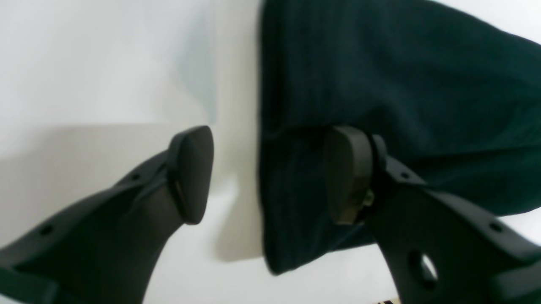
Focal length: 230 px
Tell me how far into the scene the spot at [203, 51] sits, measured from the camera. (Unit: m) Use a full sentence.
The spot at [203, 51] appears at a camera distance of 0.12 m.

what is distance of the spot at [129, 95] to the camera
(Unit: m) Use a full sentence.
The camera is separated from the spot at [129, 95] by 0.12 m.

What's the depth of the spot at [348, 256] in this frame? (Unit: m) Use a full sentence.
The spot at [348, 256] appears at a camera distance of 0.17 m.

